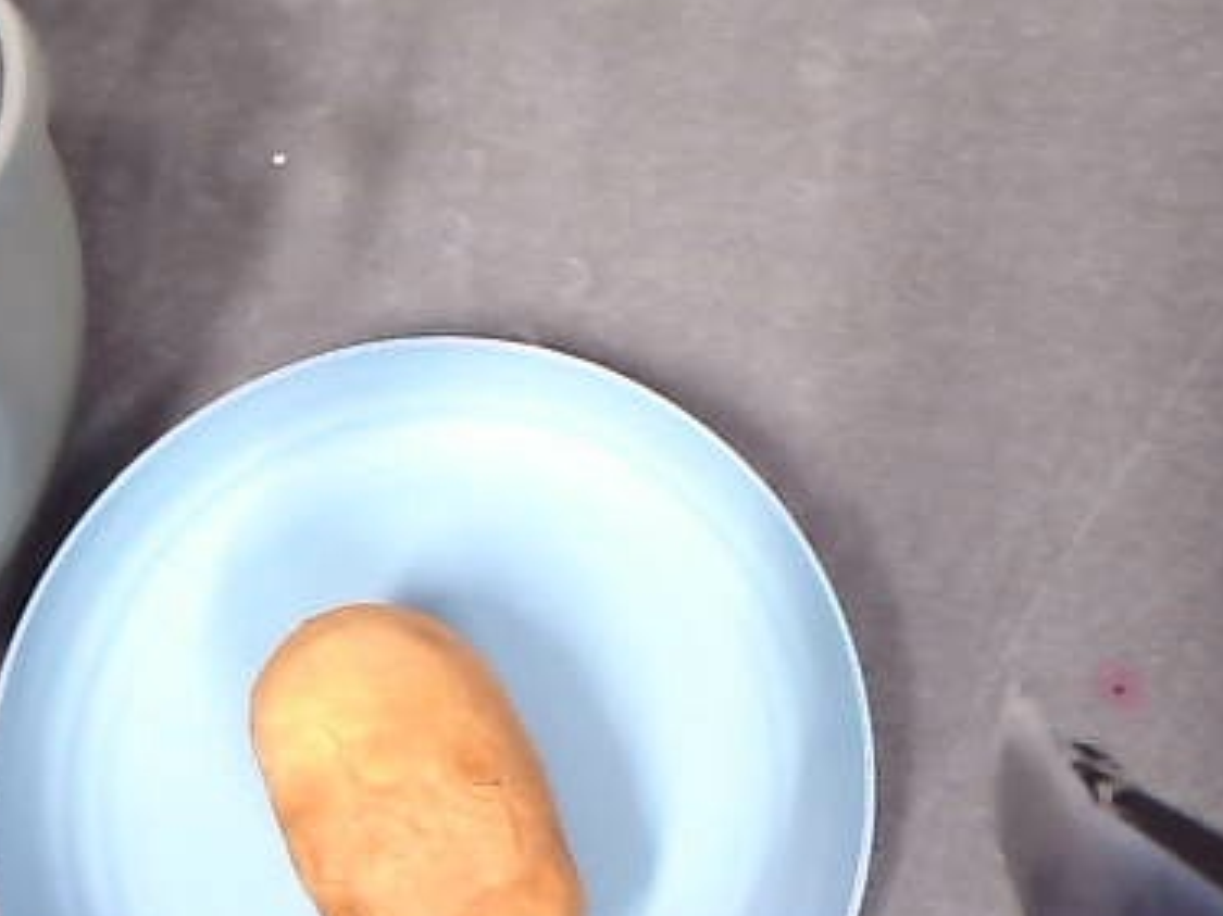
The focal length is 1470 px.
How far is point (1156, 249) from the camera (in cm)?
35.6
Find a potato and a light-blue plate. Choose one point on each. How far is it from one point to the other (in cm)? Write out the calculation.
Potato: pixel (396, 757), depth ≈ 29.1 cm
Light-blue plate: pixel (513, 490), depth ≈ 35.9 cm
Offset across the image ≈ 5.8 cm
Depth offset = 35.9 - 29.1 = 6.8 cm
Distance = sqrt(offset across the image^2 + depth offset^2) = sqrt(5.8^2 + 6.8^2) = 8.9 cm
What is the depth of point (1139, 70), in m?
0.371
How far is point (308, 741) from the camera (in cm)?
29.5
